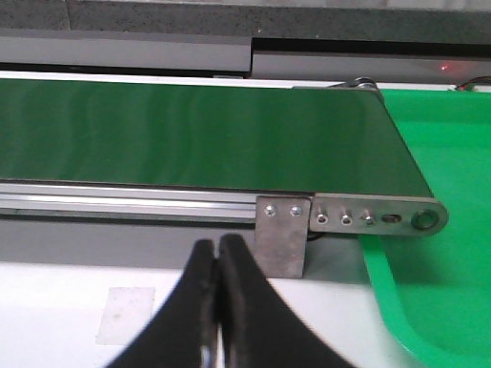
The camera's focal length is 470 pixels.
whats the distance gripper tips -> the green tray at (446, 243)
Roughly is fine.
=> about 0.29 m
